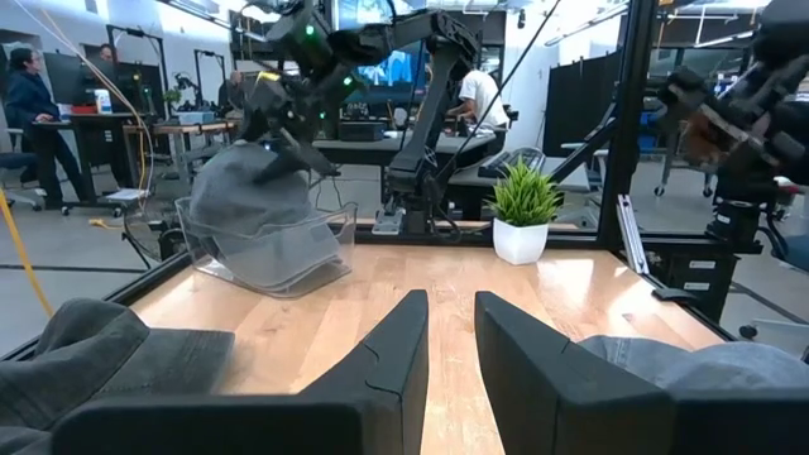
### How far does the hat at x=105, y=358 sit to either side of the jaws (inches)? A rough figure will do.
10 inches left to line up with the hat at x=105, y=358.

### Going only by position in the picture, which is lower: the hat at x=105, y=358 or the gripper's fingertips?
The hat at x=105, y=358 is lower in the picture.

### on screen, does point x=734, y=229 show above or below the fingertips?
Point x=734, y=229 appears above the fingertips in the photo.

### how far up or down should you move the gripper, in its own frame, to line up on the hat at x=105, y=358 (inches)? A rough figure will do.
The gripper's vertical error to the hat at x=105, y=358, expressed in its own frame, is 6 inches down.

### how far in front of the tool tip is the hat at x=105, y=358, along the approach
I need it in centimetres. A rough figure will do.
19 centimetres.

